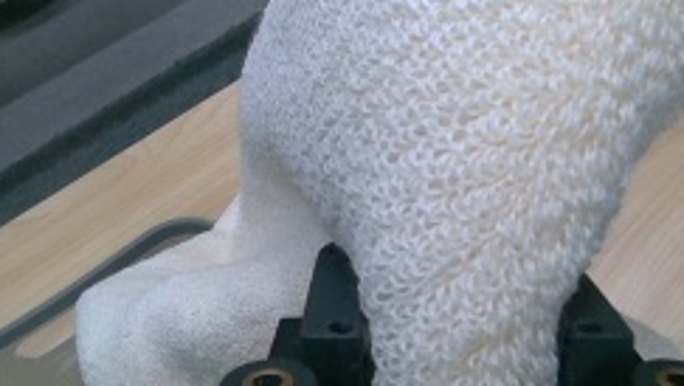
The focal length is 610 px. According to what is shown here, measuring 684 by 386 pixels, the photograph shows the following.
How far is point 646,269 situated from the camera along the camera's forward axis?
39.9 centimetres

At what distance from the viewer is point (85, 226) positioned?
0.50 meters

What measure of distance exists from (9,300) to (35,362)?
4.94 inches

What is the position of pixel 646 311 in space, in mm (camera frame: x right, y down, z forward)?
(198, 77, 382)

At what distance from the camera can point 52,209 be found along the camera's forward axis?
0.52 m

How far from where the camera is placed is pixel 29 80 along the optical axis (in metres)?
1.57

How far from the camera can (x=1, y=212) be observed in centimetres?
137.4

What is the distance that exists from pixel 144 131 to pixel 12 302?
1.01 m

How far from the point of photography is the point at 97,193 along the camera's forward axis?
521 mm

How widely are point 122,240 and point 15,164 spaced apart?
1.07 m

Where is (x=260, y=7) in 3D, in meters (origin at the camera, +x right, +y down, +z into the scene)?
(-0.205, -0.466, 1.612)

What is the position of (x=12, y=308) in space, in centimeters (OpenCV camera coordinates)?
(-24.8, 8.8, 46.5)

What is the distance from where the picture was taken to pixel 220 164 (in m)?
0.52

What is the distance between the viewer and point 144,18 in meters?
1.65

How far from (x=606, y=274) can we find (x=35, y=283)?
42.1 centimetres

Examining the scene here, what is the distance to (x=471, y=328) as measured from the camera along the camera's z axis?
0.230 ft
